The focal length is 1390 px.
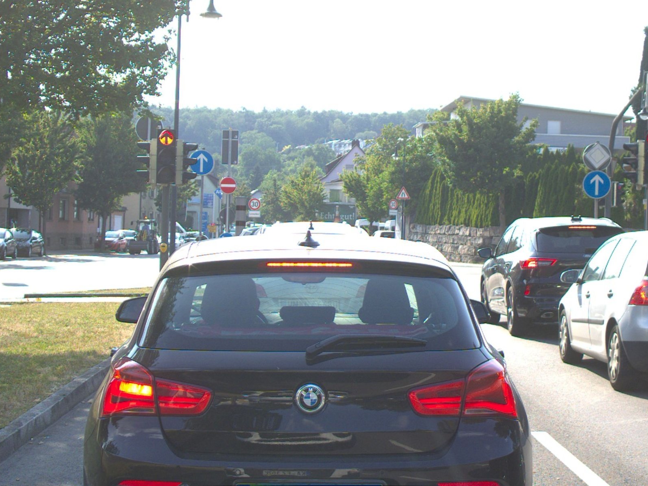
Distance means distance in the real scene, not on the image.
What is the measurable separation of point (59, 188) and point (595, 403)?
67.3 metres

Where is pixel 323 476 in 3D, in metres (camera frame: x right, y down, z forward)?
(0.00, 0.79, 4.75)

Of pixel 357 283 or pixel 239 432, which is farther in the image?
pixel 357 283

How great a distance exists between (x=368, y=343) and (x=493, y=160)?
2228 inches

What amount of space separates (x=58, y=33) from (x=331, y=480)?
13.4 meters

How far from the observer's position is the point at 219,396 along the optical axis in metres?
4.89

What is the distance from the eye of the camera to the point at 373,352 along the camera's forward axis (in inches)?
193

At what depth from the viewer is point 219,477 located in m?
4.79

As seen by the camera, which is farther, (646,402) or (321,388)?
(646,402)

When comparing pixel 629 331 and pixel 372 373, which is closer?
pixel 372 373

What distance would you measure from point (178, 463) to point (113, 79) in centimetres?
1266

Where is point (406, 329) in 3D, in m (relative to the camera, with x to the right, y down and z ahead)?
(0.33, 0.34, 5.51)

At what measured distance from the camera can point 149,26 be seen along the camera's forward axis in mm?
17848

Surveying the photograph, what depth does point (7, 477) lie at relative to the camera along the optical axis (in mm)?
8155

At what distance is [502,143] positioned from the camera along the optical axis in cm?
6105

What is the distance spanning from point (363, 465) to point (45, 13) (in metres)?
11.4

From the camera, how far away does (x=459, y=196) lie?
7577 cm

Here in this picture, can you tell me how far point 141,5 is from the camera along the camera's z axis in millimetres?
16436

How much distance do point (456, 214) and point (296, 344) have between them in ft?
233

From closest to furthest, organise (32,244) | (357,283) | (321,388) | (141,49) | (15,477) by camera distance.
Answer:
(321,388) → (357,283) → (15,477) → (141,49) → (32,244)

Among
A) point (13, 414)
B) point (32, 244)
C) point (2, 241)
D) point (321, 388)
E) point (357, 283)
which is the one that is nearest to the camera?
point (321, 388)

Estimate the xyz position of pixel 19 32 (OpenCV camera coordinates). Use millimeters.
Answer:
(-3463, -2384, 15739)

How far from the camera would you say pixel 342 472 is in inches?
191
